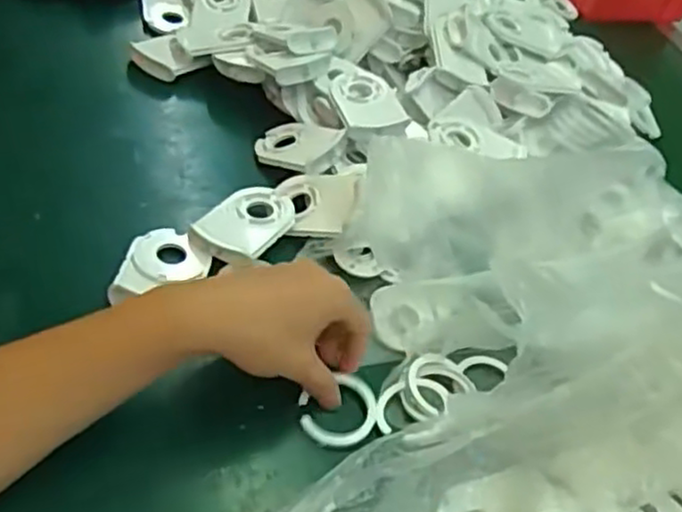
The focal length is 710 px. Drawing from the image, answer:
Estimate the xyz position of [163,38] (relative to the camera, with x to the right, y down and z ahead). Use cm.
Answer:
(-17.9, -21.9, 71.8)

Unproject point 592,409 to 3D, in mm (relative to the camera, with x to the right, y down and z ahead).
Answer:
(154, 94, 435)

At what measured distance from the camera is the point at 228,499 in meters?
0.414

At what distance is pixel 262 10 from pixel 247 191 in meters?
0.290

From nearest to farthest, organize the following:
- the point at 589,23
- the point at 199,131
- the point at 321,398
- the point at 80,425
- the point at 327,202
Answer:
the point at 80,425, the point at 321,398, the point at 327,202, the point at 199,131, the point at 589,23

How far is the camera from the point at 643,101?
0.856m

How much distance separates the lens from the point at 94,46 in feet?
2.388

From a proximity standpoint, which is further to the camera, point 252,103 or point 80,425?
point 252,103

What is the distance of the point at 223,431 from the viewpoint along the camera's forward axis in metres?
0.447

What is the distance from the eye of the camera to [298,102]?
66.0 centimetres

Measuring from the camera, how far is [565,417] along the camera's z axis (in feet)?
1.443

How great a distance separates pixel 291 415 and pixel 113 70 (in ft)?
1.361

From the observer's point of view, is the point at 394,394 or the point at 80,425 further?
the point at 394,394

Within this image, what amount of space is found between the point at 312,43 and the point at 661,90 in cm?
71.5

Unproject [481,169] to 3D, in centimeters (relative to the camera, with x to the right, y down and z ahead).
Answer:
(10.6, -6.5, 53.5)

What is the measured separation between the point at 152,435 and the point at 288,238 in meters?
0.192

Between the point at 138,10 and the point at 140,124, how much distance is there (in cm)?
20.2

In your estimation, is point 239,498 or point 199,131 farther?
point 199,131

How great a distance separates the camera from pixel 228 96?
0.702 meters

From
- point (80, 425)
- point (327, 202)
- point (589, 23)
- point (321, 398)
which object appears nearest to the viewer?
point (80, 425)

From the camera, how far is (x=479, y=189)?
21.43 inches

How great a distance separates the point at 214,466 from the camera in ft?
1.403

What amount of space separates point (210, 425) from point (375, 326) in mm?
137
